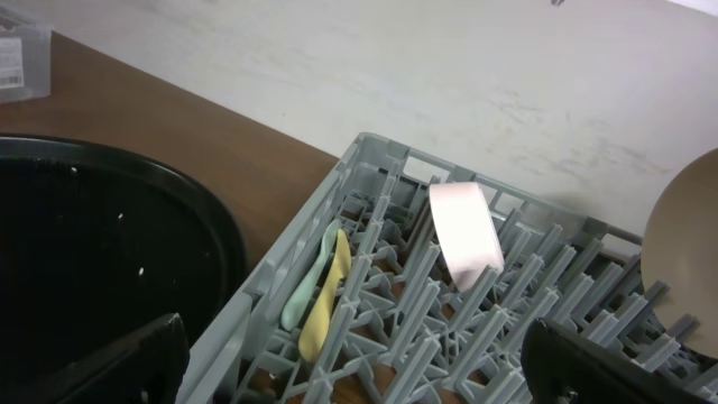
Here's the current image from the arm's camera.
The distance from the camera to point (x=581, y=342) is 0.08 m.
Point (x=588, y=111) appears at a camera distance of 0.51 m.
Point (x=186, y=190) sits 0.40 m from the camera.
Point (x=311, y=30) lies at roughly 0.59 m from the camera.
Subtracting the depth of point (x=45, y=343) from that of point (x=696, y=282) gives 0.15 m.
